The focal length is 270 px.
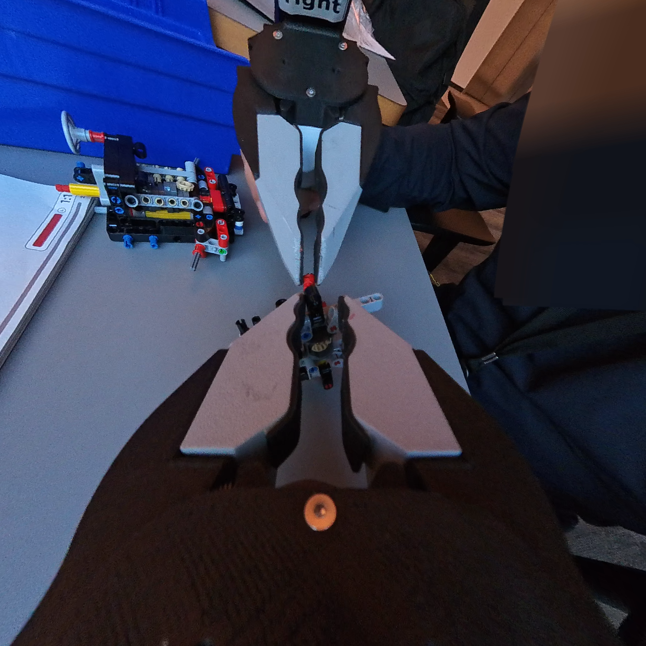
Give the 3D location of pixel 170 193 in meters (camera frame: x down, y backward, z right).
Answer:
(-0.097, -0.203, -0.114)

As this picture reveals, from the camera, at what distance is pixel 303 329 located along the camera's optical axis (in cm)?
14.0

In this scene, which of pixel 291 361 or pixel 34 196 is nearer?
pixel 291 361

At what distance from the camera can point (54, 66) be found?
0.175m

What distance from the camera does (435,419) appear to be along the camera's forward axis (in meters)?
0.071

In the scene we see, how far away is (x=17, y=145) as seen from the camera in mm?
206

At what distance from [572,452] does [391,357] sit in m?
0.279

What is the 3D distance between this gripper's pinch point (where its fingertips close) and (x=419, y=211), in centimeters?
37.4

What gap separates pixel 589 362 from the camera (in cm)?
23.7

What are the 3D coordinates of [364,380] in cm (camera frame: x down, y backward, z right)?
(1.7, -8.3, 1.3)

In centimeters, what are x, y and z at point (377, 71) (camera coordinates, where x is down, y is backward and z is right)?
(-43.2, -46.6, 9.4)

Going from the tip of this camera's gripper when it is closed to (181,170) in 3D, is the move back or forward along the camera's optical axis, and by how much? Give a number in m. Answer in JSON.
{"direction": "forward", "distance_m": 0.060}

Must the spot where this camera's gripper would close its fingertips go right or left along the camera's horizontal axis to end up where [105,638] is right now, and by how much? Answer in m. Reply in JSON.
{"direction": "left", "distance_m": 0.029}

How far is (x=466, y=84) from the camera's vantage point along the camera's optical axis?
12.910 ft

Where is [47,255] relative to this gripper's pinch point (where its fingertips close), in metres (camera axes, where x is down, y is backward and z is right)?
(-0.027, -0.018, -0.173)

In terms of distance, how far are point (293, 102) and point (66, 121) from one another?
142mm

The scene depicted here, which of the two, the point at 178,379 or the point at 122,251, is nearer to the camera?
the point at 178,379

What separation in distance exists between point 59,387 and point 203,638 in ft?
0.536

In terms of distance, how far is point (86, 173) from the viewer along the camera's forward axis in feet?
0.637

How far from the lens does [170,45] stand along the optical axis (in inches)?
7.23

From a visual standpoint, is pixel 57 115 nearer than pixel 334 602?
No

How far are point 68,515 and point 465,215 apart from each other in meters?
0.626

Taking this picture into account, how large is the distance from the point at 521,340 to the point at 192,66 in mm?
365

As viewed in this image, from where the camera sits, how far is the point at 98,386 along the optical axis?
0.151 metres

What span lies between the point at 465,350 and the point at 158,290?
0.321m

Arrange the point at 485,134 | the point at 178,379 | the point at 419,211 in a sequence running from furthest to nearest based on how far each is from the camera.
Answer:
the point at 419,211
the point at 485,134
the point at 178,379

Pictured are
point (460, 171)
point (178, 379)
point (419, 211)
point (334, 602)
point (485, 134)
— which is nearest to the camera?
point (334, 602)
